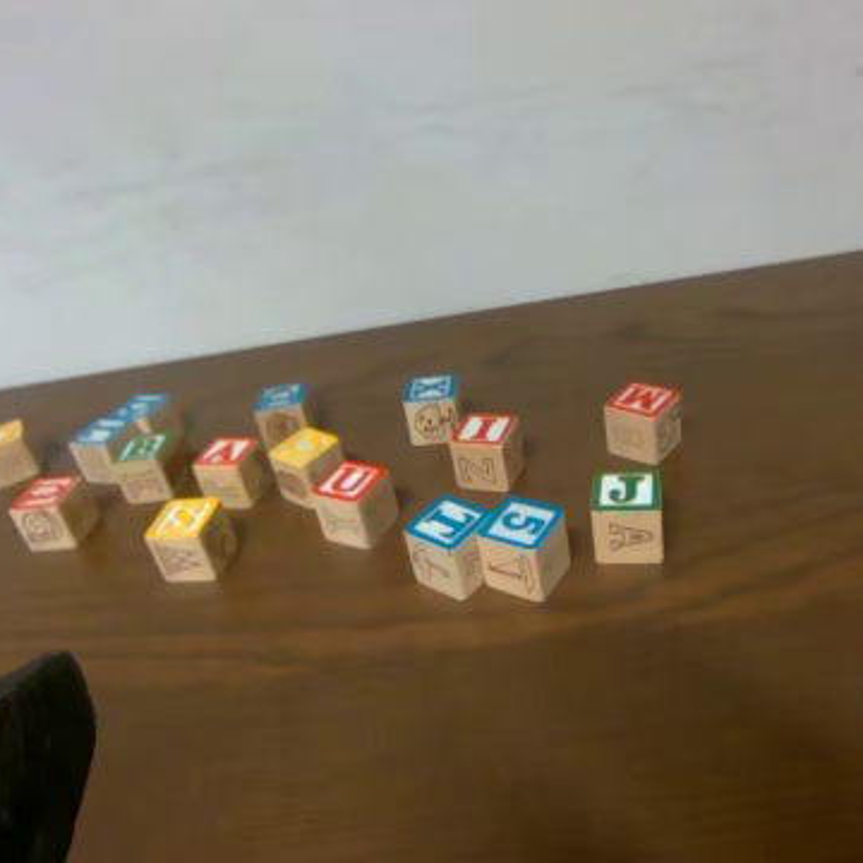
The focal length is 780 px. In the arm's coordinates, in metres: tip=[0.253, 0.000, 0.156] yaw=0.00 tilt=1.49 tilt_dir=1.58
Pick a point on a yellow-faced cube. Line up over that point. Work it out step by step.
Yellow-faced cube: pixel (192, 540)
Where the gripper would land: below the image
Gap right in the image ~ -0.156 m
Gap up in the image ~ 0.235 m
Image right, in the arm's axes = (cos(yaw), sin(yaw)) = (cos(0.00), sin(0.00)) = (1.000, 0.000)
Image up, in the arm's axes = (-sin(yaw), cos(yaw)) = (0.000, 1.000)
Move = gap right * image right + gap up * image up = -0.156 * (1.000, 0.000) + 0.235 * (0.000, 1.000) = (-0.156, 0.235) m
Target = tip + move = (0.253, 0.000) + (-0.156, 0.235) = (0.097, 0.235) m
Distance to move = sqrt((-0.156)**2 + 0.235**2) = 0.282 m
Lined up before moving (within 0.02 m)? 0.282 >= 0.02, so no
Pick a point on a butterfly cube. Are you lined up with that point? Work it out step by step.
Butterfly cube: pixel (442, 528)
Where the gripper would land: below the image
Gap right in the image ~ -0.033 m
Gap up in the image ~ 0.213 m
Image right, in the arm's axes = (cos(yaw), sin(yaw)) = (cos(0.00), sin(0.00)) = (1.000, 0.000)
Image up, in the arm's axes = (-sin(yaw), cos(yaw)) = (0.000, 1.000)
Move = gap right * image right + gap up * image up = -0.033 * (1.000, 0.000) + 0.213 * (0.000, 1.000) = (-0.033, 0.213) m
Target = tip + move = (0.253, 0.000) + (-0.033, 0.213) = (0.220, 0.213) m
Distance to move = sqrt((-0.033)**2 + 0.213**2) = 0.216 m
Lined up (within 0.02 m)? 0.216 >= 0.02, so no
